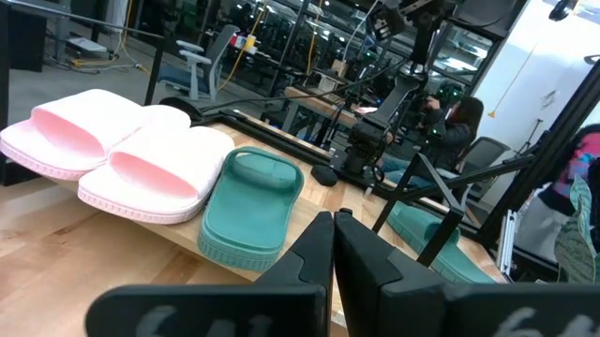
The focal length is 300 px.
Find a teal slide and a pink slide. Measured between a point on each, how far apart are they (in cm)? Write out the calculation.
Teal slide: pixel (261, 181), depth ≈ 35.3 cm
Pink slide: pixel (151, 186), depth ≈ 28.9 cm
Offset across the image ≈ 9.7 cm
Depth offset = 35.3 − 28.9 = 6.4 cm
Distance = √(offset across the image² + depth offset²) = √(9.7² + 6.4²) = 11.6 cm
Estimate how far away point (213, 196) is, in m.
0.302
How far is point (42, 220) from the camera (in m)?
0.290
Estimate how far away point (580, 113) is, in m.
0.641
